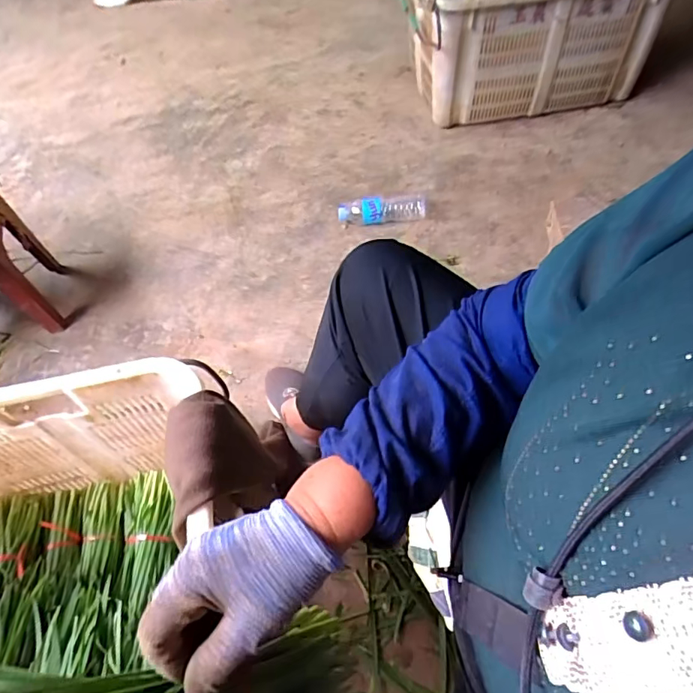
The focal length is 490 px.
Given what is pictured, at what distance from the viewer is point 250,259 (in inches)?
49.93

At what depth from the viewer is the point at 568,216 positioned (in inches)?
34.81

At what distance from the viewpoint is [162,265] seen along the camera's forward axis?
1261 mm

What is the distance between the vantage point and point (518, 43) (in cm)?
134.9

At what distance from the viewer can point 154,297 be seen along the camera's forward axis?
120.7 centimetres

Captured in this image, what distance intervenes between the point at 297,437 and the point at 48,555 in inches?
16.73

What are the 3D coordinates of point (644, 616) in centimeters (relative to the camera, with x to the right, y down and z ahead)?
(13.0, 11.8, 21.6)

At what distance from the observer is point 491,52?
1.36m

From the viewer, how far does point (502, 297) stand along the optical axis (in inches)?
15.33

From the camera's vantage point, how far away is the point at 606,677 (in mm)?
219

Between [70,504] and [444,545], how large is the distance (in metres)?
0.61

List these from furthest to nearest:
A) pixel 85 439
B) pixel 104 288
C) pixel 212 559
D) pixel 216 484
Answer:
1. pixel 104 288
2. pixel 85 439
3. pixel 216 484
4. pixel 212 559

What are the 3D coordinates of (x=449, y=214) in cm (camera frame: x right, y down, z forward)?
(27.5, -35.1, 131.7)

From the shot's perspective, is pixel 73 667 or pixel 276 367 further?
pixel 276 367

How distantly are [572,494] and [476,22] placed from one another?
140.7cm

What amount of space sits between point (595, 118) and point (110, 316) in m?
1.52

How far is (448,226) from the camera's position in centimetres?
128.5

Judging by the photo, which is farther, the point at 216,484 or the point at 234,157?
the point at 234,157

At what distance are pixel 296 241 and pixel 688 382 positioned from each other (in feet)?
3.66

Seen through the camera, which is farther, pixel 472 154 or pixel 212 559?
pixel 472 154

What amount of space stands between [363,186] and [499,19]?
21.51 inches

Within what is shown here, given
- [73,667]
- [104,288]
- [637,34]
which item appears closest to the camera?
[73,667]

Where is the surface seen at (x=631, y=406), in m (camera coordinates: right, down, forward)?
(0.134, 0.028, 0.233)
